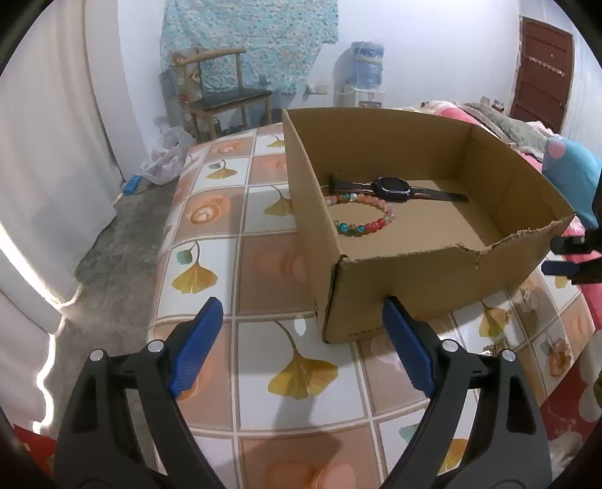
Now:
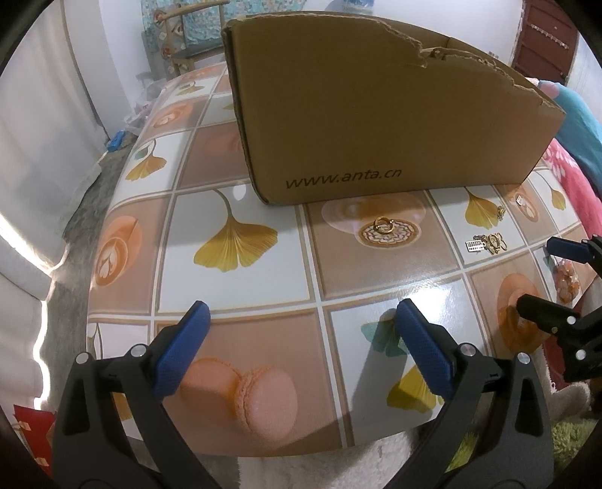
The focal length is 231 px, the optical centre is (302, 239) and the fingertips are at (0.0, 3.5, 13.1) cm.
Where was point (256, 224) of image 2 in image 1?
[319, 360]
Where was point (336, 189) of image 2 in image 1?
[384, 330]
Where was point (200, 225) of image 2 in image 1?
[267, 357]
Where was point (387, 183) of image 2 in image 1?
[422, 318]
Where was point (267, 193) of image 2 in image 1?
[332, 341]
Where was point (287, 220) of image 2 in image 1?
[344, 356]
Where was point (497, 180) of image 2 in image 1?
[508, 284]
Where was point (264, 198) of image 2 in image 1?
[327, 341]
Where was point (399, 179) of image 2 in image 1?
[432, 314]
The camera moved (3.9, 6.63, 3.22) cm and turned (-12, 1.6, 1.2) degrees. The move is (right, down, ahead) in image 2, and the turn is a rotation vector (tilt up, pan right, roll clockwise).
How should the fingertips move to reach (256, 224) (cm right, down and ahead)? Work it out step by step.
In image 1: (319, 360)
Lens distortion: too large to triangulate
Depth ≈ 14.4 cm
Right of the camera = (x - centre x) · depth / focal length = (256 - 302) · 14.4 / 231 = -2.9 cm
Down from the camera = (y - centre y) · depth / focal length = (224 - 239) · 14.4 / 231 = -0.9 cm
Offset = (right, down, depth) - fingertips = (-2.9, -0.9, 14.4) - (0.0, 3.5, 13.1) = (-2.9, -4.4, 1.3) cm
Between the fingers? no
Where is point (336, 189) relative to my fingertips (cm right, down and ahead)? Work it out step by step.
In image 1: (384, 330)
Lens distortion: too large to triangulate
Depth ≈ 14.5 cm
Right of the camera = (x - centre x) · depth / focal length = (336 - 302) · 14.5 / 231 = 2.1 cm
Down from the camera = (y - centre y) · depth / focal length = (189 - 239) · 14.5 / 231 = -3.1 cm
Offset = (right, down, depth) - fingertips = (2.1, -3.1, 14.5) - (0.0, 3.5, 13.1) = (2.1, -6.6, 1.4) cm
Between the fingers? no
